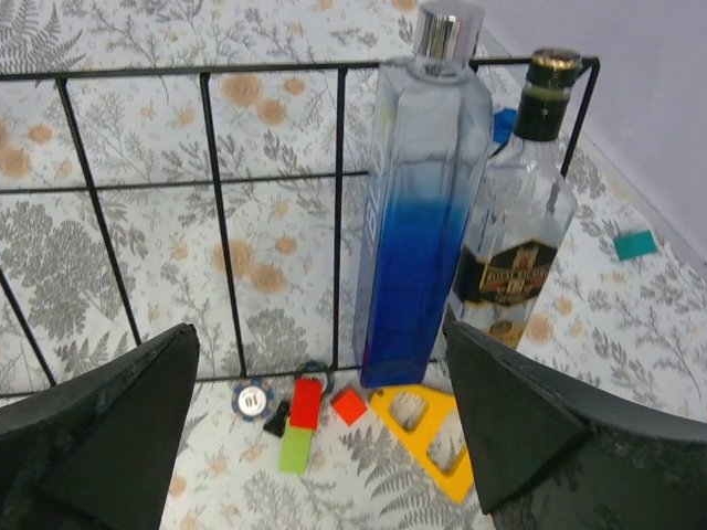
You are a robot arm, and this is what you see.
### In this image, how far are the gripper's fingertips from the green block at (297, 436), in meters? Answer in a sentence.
The distance from the fingertips to the green block at (297, 436) is 0.328 m.

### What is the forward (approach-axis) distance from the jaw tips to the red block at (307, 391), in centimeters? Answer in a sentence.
Looking down the gripper's axis, the fingertips are behind the red block at (307, 391) by 12.0 cm.

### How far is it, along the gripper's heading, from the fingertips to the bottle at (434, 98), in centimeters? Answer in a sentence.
For the fingertips to be even with the bottle at (434, 98), the arm must advance 15.2 cm.

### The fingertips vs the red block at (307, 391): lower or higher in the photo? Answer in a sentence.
The fingertips are higher in the photo.

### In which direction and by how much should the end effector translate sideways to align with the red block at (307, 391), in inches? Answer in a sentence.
The side offset from the fingertips to the red block at (307, 391) works out to 0.6 in to the left.

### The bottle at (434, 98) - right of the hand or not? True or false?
True.

